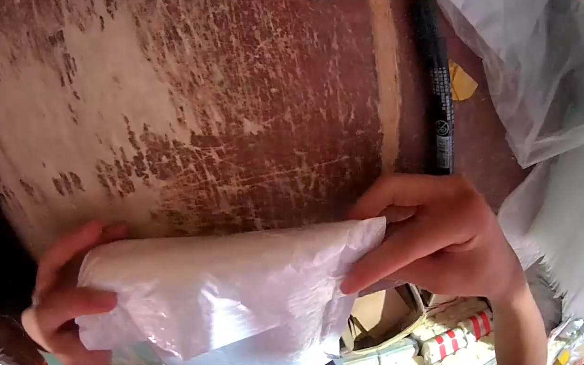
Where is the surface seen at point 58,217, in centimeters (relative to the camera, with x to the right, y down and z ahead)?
(-16.0, 2.4, 15.1)

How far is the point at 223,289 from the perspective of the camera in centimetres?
13.2

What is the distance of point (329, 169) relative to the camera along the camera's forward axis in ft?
0.60

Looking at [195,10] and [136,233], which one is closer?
[195,10]

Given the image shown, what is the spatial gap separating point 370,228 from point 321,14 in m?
0.12

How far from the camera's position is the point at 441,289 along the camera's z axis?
0.15 metres

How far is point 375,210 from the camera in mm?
163

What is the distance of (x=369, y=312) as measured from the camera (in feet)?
4.19

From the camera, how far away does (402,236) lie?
0.497 ft

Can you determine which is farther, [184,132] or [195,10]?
[184,132]

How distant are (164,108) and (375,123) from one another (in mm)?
125

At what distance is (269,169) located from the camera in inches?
6.88

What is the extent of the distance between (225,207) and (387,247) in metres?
0.10

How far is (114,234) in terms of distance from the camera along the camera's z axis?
6.40 inches

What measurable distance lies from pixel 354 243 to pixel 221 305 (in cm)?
7.6

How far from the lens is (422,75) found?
0.16 metres

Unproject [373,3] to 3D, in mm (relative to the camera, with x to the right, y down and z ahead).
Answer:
(50, -101, 136)

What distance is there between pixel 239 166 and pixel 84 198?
10.7cm

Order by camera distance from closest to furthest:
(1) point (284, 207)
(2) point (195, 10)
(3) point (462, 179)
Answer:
(2) point (195, 10)
(3) point (462, 179)
(1) point (284, 207)

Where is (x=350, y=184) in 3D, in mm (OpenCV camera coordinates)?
(39, 1, 191)

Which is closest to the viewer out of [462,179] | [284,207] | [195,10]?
[195,10]

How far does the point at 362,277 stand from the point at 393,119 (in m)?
0.10
